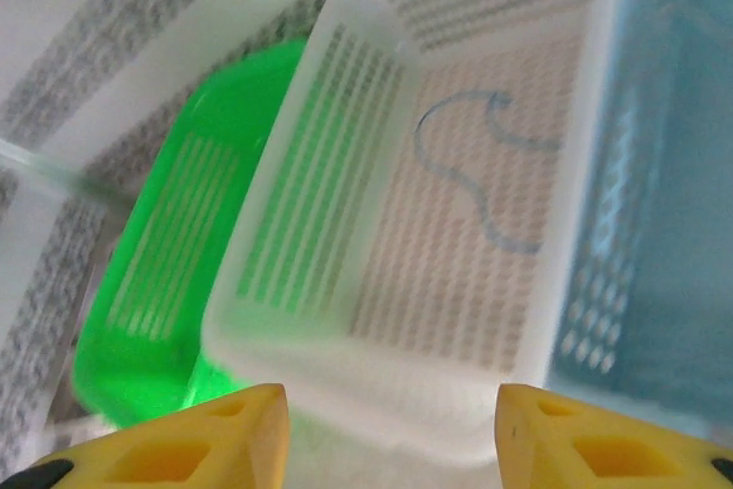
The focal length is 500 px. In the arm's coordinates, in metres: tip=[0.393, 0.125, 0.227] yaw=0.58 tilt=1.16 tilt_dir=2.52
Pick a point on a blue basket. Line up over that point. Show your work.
Blue basket: pixel (679, 316)
Where the gripper would land: (678, 482)
Offset right in the image ≈ 0.023 m
Offset up in the image ≈ 0.076 m
Image right, in the arm's axes = (cos(yaw), sin(yaw)) = (cos(0.58), sin(0.58)) = (0.836, 0.548)
Image up, in the arm's axes = (-sin(yaw), cos(yaw)) = (-0.548, 0.836)
Move = offset right · image right + offset up · image up = 0.023 · (0.836, 0.548) + 0.076 · (-0.548, 0.836) = (-0.022, 0.076) m
Target = tip + move = (0.393, 0.125) + (-0.022, 0.076) = (0.371, 0.201) m
Length of the move = √((-0.022)² + 0.076²) = 0.079 m
Lined up before the move (within 0.02 m)? 0.079 ≥ 0.02, so no
